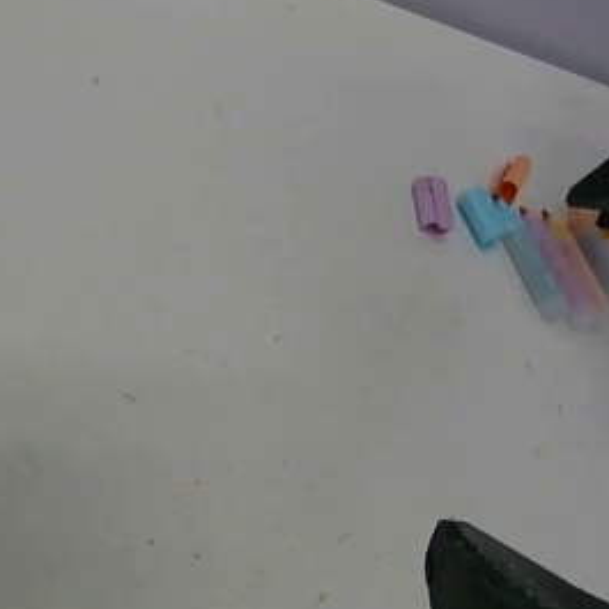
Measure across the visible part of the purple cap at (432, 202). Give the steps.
Actual size ≈ 4.0 cm
Opposite edges: (428, 177), (437, 232)
Size in the image = sqrt((437 - 428)^2 + (232 - 177)^2) = 56 px
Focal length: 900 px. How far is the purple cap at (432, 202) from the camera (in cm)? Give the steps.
Depth = focal length * actual size / size in the image = 900 * 4.0 / 56 = 64.3 cm
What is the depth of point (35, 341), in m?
0.447
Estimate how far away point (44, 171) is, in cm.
48.1
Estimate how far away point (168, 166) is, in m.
0.526
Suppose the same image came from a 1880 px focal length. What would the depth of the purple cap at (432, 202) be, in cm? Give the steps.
Depth = focal length * actual size / size in the image = 1880 * 4.0 / 56 = 134.3 cm
